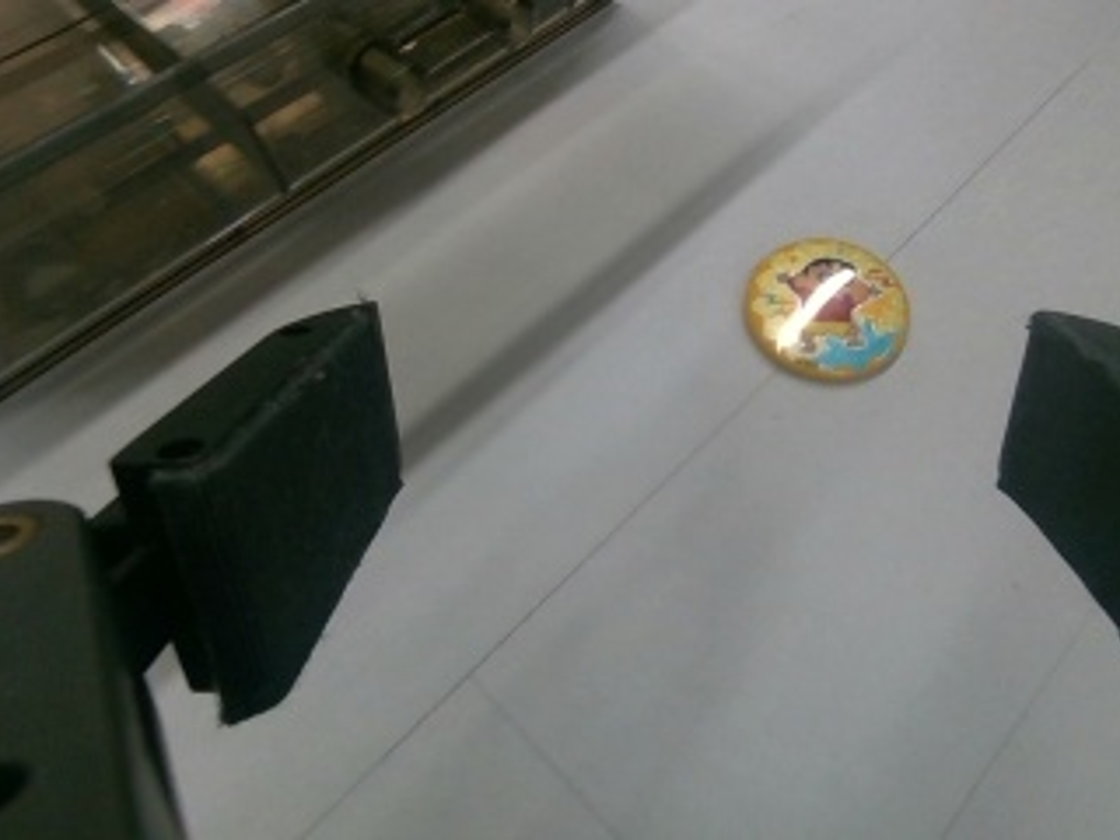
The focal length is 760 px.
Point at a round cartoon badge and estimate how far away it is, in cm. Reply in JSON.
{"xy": [827, 302], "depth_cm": 20.3}
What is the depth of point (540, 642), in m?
0.167
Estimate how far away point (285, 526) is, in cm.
7.5
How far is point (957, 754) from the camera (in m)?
0.157
